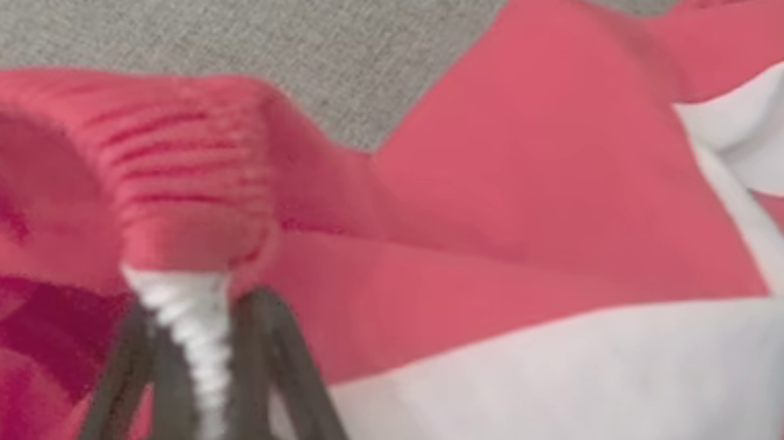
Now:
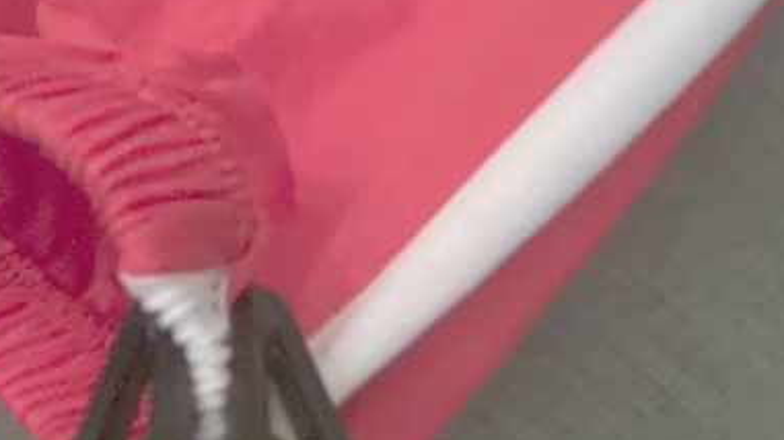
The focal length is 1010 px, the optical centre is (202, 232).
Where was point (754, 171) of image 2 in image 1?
out of view
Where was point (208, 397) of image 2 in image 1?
on the gripper
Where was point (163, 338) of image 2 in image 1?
on the gripper
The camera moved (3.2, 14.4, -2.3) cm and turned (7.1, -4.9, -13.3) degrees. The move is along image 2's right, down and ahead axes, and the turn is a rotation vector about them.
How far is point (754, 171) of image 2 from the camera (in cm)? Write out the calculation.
Same point in image 1: out of view, so can't triangulate
Estimated depth ~ 17.7 cm
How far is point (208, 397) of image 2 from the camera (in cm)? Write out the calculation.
Same point in image 1: it moves with the camera, so can't triangulate
Estimated depth ~ 8.8 cm
